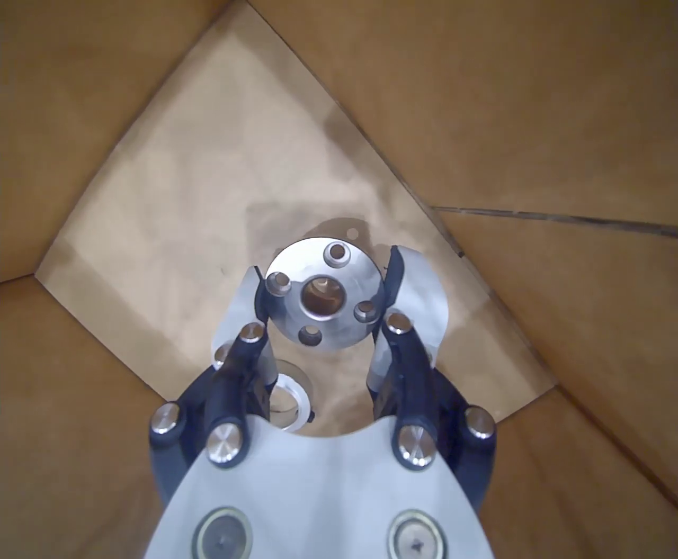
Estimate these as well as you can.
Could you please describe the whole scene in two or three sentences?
A robotic gripper with two dark-jointed fingers is holding a round, shiny metal part that has a large central hole and smaller holes around it. Below it, another ring-shaped metal part is partly hidden behind the gripper. The surroundings are the brown walls and lighter tan bottom of what looks like a cardboard box.
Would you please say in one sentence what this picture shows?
The picture shows a robot gripper with its fingers on either side of a round metal part with several holes, above the bottom of a brown box.
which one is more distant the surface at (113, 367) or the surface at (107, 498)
The surface at (113, 367) is further away.
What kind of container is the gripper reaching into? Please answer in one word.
Box
